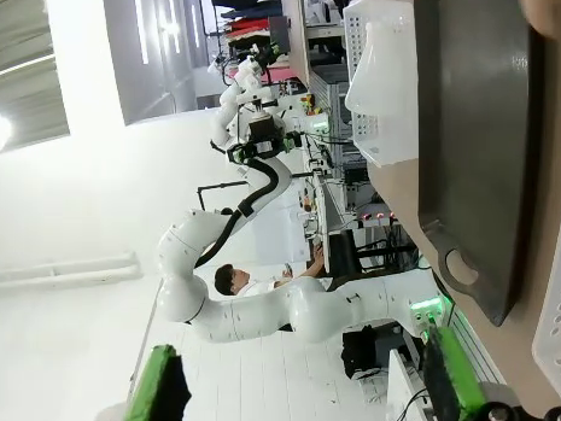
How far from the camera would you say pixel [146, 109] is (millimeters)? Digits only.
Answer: 4522
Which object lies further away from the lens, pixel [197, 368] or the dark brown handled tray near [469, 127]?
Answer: pixel [197, 368]
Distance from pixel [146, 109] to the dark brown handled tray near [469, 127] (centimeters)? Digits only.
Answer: 446.7
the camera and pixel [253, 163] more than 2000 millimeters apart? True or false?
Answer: false
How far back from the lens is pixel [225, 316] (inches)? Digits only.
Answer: 40.3
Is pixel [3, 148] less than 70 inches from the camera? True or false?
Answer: false
